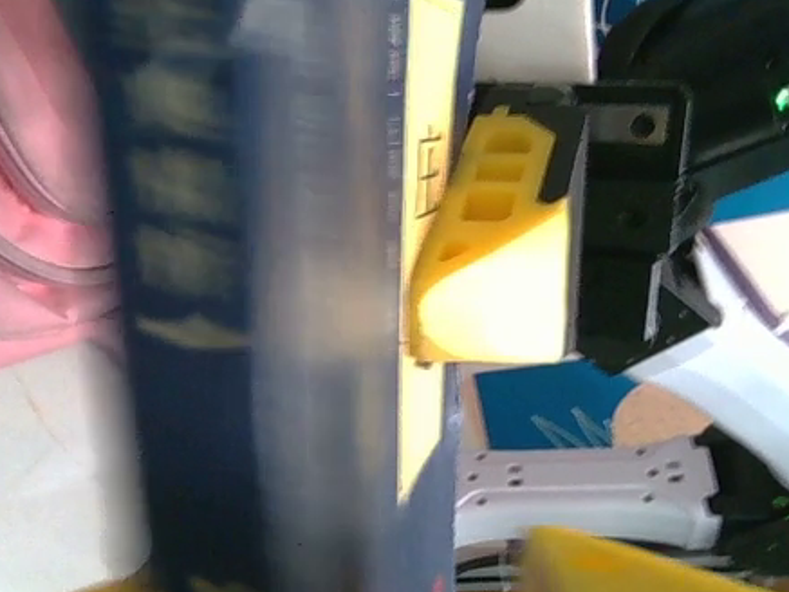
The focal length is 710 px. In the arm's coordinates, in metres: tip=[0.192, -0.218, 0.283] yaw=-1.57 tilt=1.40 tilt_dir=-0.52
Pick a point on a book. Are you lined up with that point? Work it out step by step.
Book: at (269, 316)
Where the gripper would land if lowered straight down: left of the image
Gap right in the image ≈ -0.049 m, ignoring height (the point only appears right of the landing spot because of the viewpoint)
Gap up in the image ≈ 0.008 m
Image right, in the arm's axes = (cos(yaw), sin(yaw)) = (cos(-1.57), sin(-1.57)) = (0.001, -1.000)
Image up, in the arm's axes = (-sin(yaw), cos(yaw)) = (1.000, 0.001)
Move = gap right × image right + gap up × image up = -0.049 × (0.001, -1.000) + 0.008 × (1.000, 0.001) = (0.008, 0.049) m
Target = tip + move = (0.192, -0.218) + (0.008, 0.049) = (0.200, -0.169) m
Length of the move = √(0.008² + 0.049²) = 0.050 m
Lined up (within 0.02 m)? 0.050 ≥ 0.02, so no
